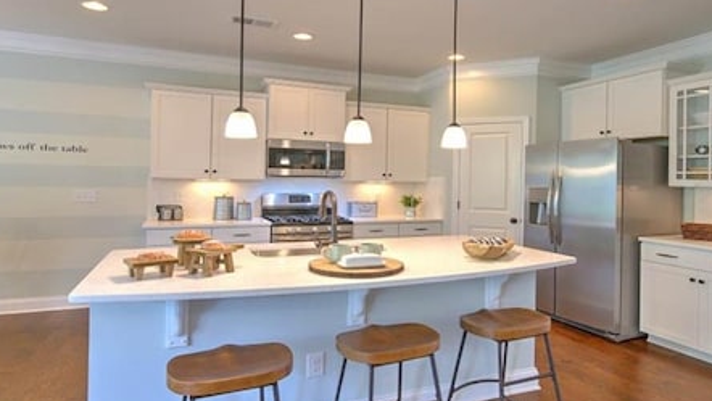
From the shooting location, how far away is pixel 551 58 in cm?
461

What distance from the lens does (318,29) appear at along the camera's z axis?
3.86m

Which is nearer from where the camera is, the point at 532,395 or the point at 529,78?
the point at 532,395

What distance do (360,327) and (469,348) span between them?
77 centimetres

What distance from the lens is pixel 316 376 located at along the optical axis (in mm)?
2490

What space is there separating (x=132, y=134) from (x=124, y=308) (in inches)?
120

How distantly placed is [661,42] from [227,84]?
4245 millimetres

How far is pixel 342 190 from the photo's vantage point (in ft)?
18.1

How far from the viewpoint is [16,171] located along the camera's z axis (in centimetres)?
439

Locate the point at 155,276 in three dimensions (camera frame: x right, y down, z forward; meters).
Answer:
(-0.88, 0.33, 2.10)

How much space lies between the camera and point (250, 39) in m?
4.19

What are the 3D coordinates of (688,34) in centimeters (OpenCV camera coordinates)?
(282, -141, 377)

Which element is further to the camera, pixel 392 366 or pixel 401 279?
pixel 392 366

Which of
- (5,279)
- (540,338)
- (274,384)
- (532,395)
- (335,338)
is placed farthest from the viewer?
(5,279)

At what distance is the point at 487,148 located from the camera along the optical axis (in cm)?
492

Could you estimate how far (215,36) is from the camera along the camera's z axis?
4126 mm

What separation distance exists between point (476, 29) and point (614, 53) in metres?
1.68

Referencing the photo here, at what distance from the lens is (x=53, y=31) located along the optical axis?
162 inches

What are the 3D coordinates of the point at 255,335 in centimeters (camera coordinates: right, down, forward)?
(-49, 66, 235)

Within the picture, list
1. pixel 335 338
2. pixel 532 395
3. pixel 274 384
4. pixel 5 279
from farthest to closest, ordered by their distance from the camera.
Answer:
1. pixel 5 279
2. pixel 532 395
3. pixel 335 338
4. pixel 274 384

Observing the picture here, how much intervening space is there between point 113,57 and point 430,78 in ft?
11.1

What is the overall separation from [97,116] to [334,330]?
351cm

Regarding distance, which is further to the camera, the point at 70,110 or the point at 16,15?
the point at 70,110
